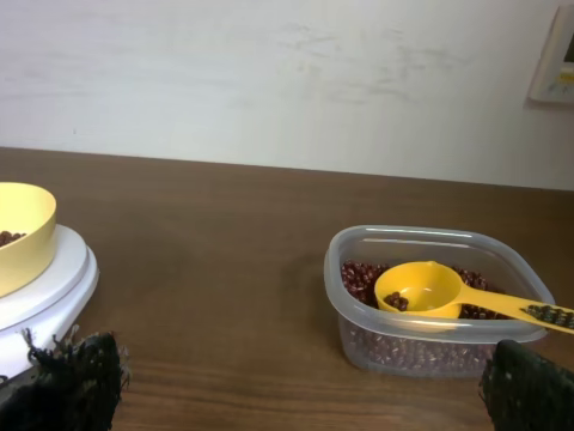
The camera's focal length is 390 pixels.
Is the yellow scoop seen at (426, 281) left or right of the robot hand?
right
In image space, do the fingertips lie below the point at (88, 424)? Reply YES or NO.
NO
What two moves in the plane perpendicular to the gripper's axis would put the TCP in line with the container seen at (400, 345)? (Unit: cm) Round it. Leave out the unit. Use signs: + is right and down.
6, 12
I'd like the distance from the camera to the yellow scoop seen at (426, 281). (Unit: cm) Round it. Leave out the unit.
31
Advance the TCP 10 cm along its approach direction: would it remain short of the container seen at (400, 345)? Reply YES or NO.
YES
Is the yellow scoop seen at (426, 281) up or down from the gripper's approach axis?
down
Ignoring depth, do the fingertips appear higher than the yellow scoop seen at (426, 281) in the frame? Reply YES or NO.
NO
